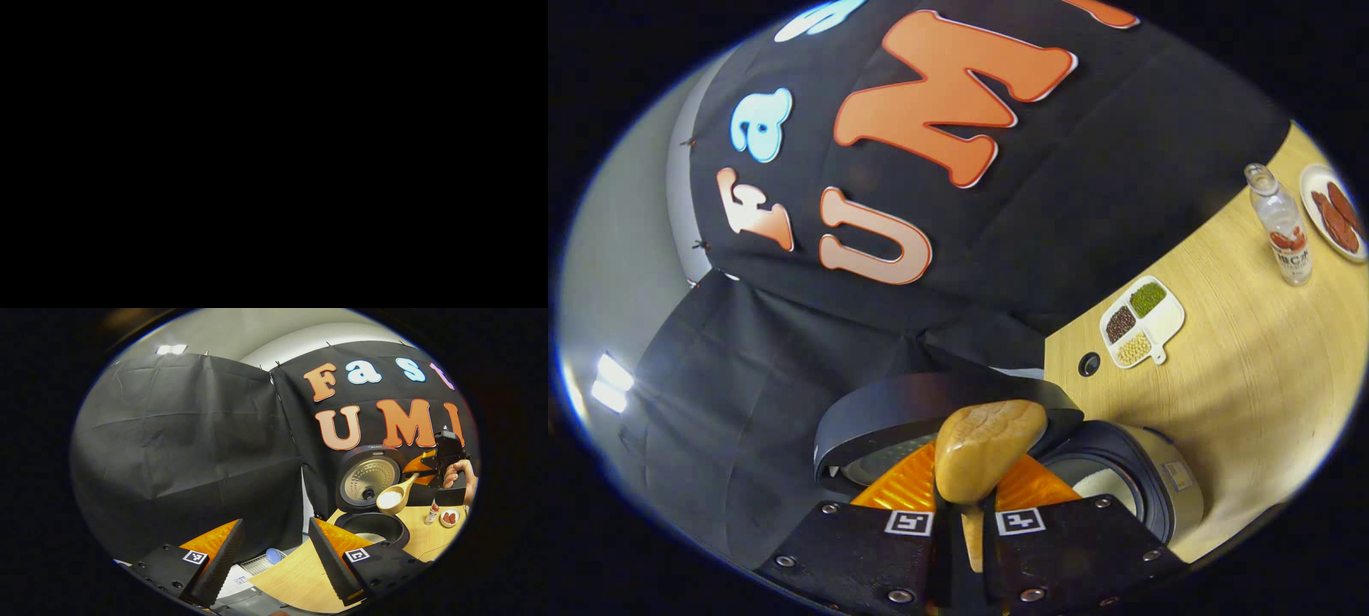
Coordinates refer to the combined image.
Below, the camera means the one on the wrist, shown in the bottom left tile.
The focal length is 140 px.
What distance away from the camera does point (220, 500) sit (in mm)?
605

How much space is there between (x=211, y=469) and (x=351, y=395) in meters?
0.965

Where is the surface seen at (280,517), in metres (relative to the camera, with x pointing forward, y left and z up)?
(1.032, -0.050, -0.511)

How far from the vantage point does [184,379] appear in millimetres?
494

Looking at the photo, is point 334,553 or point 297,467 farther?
point 297,467

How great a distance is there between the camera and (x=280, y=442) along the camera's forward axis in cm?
104.4

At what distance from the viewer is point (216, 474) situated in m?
0.607

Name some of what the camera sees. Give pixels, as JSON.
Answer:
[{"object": "table", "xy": [296, 576]}, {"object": "loaded wooden spoon", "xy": [394, 496]}]

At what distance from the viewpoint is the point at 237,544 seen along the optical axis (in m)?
0.116

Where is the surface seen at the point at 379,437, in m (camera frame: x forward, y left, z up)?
(0.613, -0.617, 0.168)

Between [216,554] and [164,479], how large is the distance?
1.778ft

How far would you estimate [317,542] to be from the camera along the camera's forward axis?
4.24 inches

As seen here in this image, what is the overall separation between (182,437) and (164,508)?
36.9 cm

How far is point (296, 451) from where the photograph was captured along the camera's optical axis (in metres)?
1.184

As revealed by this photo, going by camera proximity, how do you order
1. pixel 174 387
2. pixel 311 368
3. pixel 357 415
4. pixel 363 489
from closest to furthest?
pixel 363 489
pixel 174 387
pixel 357 415
pixel 311 368

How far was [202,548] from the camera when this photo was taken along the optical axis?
0.252ft

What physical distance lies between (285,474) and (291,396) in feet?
2.585

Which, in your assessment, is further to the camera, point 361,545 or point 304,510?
point 304,510
